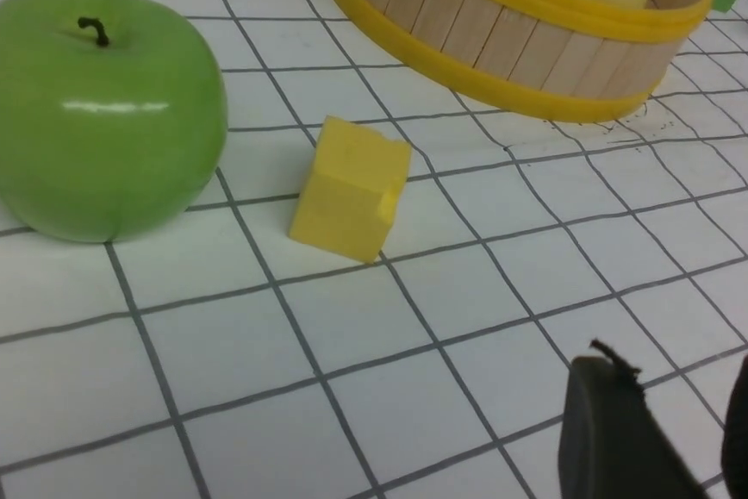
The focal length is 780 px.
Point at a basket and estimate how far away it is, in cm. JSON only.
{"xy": [553, 55], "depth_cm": 37.0}
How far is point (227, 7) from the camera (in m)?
0.374
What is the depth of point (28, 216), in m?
0.233
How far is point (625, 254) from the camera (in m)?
0.342
